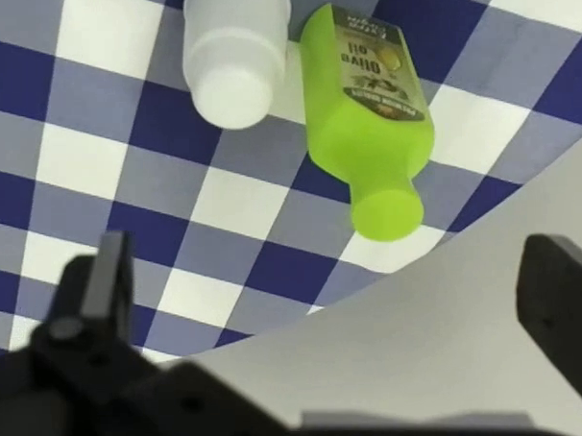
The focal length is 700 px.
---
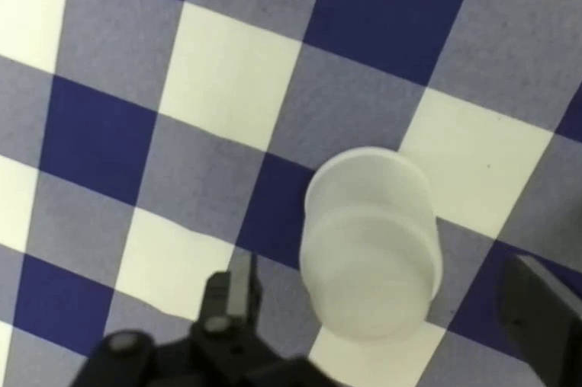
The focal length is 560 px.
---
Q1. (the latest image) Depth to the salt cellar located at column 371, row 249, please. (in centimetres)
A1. 13.9 centimetres

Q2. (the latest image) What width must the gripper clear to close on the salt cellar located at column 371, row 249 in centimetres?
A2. 3.7 centimetres

